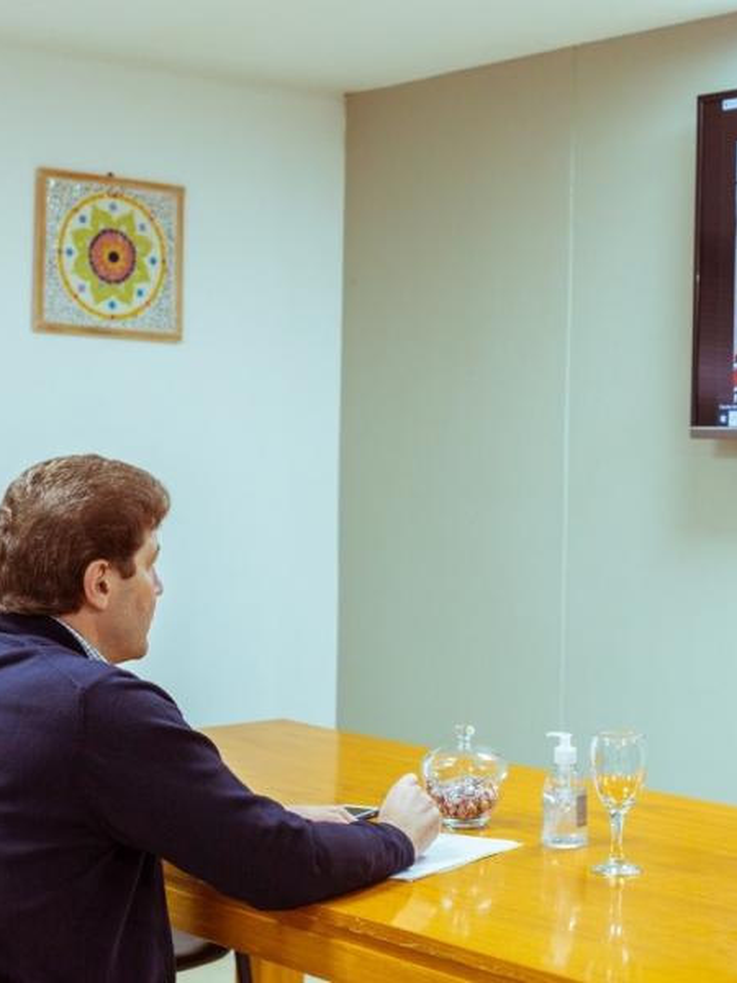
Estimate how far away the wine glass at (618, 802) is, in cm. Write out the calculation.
Edge pixels: (616, 731), (616, 878)
True size ≈ 19.7 cm
Size in the image = 878 - 731 = 147 px
Focal length ≈ 1820 px
Depth = focal length · true size / size in the image = 1820 · 19.7 / 147 = 243.9 cm
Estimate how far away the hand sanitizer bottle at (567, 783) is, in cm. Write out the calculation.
Edge pixels: (565, 732), (564, 849)
True size ≈ 16.9 cm
Size in the image = √((565 - 564)² + (849 - 732)²) = 117 px
Depth = focal length · true size / size in the image = 1820 · 16.9 / 117 = 262.9 cm
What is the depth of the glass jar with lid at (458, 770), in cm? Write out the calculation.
Edge pixels: (463, 724), (463, 829)
True size ≈ 15.9 cm
Size in the image = 829 - 724 = 105 px
Depth = focal length · true size / size in the image = 1820 · 15.9 / 105 = 275.6 cm
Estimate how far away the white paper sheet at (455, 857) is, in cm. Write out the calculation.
Edge pixels: (392, 877), (509, 839)
True size ≈ 17.3 cm
Size in the image = √((509 - 392)² + (877 - 839)²) = 123 px
Depth = focal length · true size / size in the image = 1820 · 17.3 / 123 = 256.0 cm
